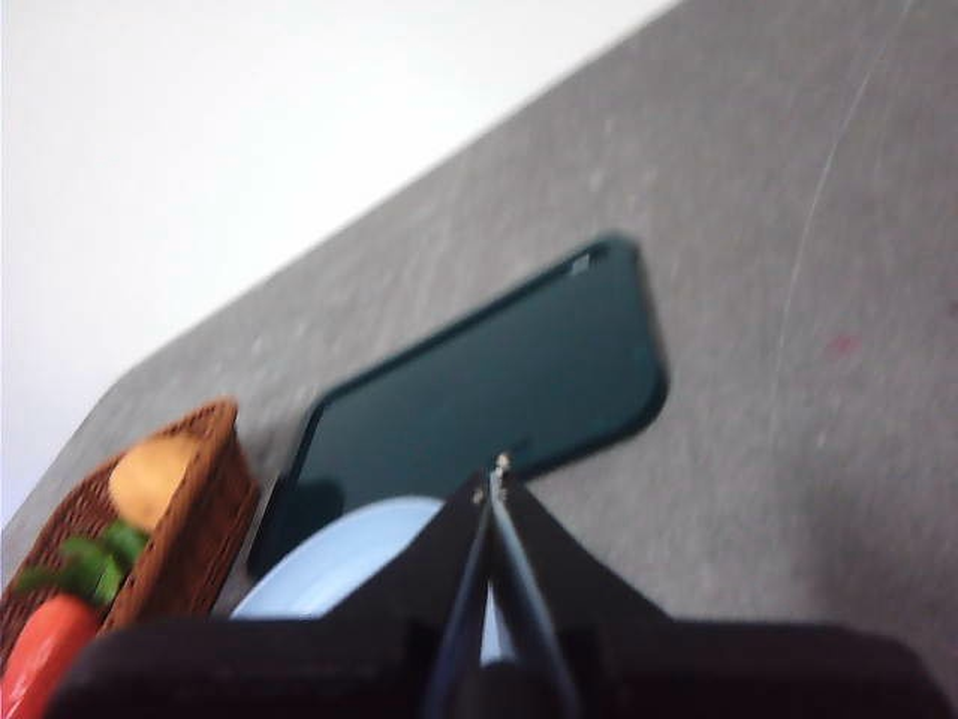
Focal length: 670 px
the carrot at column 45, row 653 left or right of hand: left
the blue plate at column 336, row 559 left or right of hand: left
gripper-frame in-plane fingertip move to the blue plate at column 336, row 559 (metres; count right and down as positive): -0.073, 0.131
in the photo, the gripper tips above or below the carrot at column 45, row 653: above
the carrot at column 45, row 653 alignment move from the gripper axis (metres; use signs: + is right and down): -0.261, 0.232
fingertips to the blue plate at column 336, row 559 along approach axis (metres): 0.158
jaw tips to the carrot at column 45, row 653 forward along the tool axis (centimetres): 20.1
